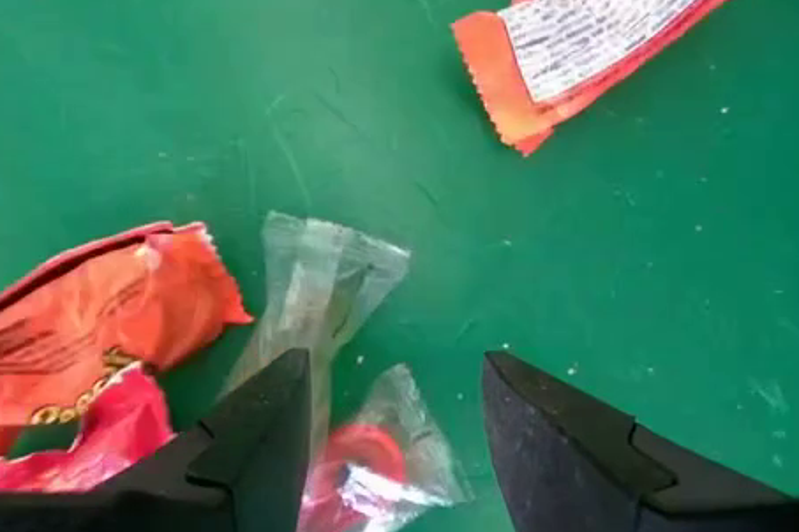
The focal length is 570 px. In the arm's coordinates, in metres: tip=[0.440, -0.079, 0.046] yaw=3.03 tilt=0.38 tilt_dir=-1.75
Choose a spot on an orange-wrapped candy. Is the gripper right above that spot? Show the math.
Orange-wrapped candy: at (69, 340)
Where the gripper would land: (381, 350)
Error right in the picture ≈ -0.075 m
Error up in the picture ≈ 0.005 m
Picture right, in the arm's axes = (cos(yaw), sin(yaw)) = (cos(3.03), sin(3.03)) = (-0.994, 0.111)
Picture up, in the arm's axes = (-sin(yaw), cos(yaw)) = (-0.111, -0.994)
Move = error right · picture right + error up · picture up = -0.075 · (-0.994, 0.111) + 0.005 · (-0.111, -0.994) = (0.074, -0.013) m
Goal = tip + move = (0.440, -0.079) + (0.074, -0.013) = (0.514, -0.092) m
Length of the move = √(0.074² + (-0.013)²) = 0.075 m
Lined up (within 0.02 m)? 0.075 ≥ 0.02, so no
